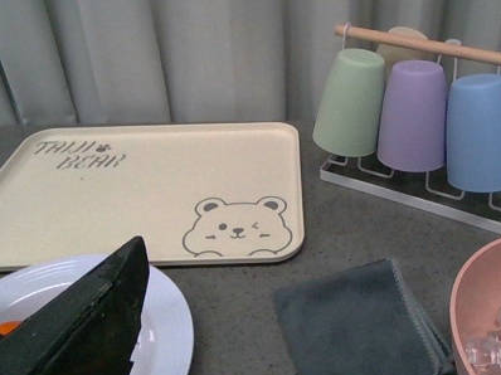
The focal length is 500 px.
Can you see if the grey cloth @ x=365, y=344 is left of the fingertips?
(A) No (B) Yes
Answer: (A)
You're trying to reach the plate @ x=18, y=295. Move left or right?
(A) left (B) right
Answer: (A)
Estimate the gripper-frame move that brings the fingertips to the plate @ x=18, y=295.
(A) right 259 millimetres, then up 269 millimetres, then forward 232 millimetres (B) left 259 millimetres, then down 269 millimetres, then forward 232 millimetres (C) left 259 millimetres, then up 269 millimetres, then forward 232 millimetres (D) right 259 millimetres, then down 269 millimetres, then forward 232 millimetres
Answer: (B)
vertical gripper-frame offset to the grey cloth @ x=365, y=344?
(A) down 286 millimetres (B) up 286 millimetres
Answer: (A)
